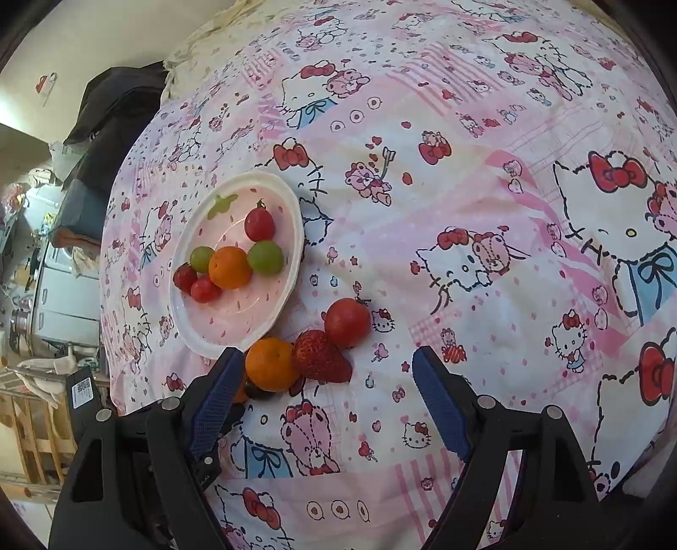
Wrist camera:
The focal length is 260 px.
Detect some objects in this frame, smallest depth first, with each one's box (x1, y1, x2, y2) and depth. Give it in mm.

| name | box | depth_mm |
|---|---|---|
| red tomato | [324, 298, 372, 348] | 168 |
| red strawberry | [292, 330, 352, 383] | 170 |
| orange fruit | [245, 337, 300, 392] | 181 |
| green grape | [247, 240, 284, 276] | 224 |
| orange fruit | [208, 246, 252, 289] | 230 |
| red tomato | [244, 206, 275, 242] | 237 |
| pink plate | [169, 171, 304, 359] | 249 |
| red tomato | [190, 275, 221, 303] | 258 |
| red tomato | [173, 263, 198, 294] | 265 |
| green grape | [190, 246, 215, 273] | 268 |

